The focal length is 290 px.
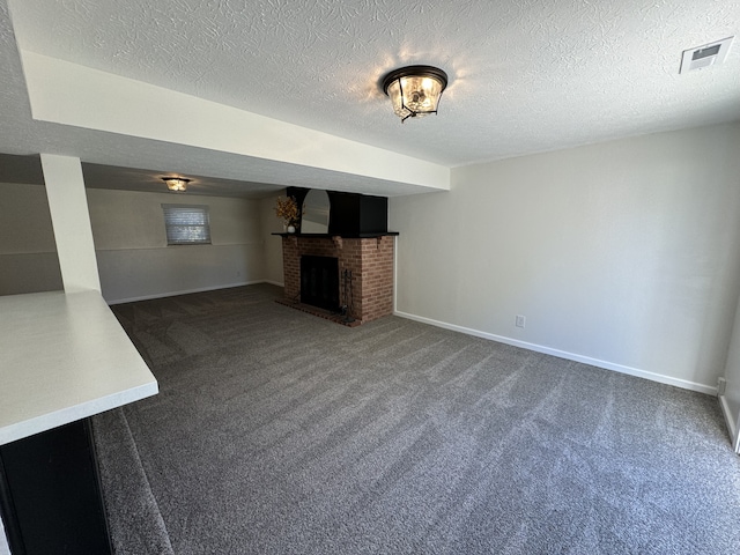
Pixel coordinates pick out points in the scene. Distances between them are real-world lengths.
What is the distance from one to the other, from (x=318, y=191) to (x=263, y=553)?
4563 mm

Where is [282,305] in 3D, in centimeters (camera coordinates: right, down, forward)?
(-159, 52, 525)

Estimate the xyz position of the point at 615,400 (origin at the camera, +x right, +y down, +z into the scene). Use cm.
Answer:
(199, 100, 233)

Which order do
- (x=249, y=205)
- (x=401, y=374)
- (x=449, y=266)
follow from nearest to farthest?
1. (x=401, y=374)
2. (x=449, y=266)
3. (x=249, y=205)

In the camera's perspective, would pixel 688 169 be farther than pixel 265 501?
Yes

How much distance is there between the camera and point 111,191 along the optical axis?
5242 mm

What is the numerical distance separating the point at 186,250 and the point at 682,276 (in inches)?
296

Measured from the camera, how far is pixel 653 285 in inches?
99.4

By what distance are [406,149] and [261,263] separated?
18.5 ft

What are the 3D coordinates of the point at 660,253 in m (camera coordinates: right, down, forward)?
(2.49, -0.20, 2.47)

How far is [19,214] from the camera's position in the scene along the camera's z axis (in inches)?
177

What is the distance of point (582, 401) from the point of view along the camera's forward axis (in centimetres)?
232

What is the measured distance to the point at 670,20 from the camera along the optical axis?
1078 mm

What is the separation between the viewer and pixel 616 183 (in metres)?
2.62

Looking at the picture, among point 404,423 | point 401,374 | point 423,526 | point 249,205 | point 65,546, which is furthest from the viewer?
point 249,205

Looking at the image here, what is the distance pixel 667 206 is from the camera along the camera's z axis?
241 centimetres

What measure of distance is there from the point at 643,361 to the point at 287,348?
354 centimetres

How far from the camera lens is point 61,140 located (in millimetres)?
1596

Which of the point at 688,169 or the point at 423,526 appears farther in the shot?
the point at 688,169

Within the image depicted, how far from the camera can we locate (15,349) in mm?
1005

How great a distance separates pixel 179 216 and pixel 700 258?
7.73 metres

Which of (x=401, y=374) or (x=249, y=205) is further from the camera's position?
(x=249, y=205)

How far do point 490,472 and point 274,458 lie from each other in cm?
128
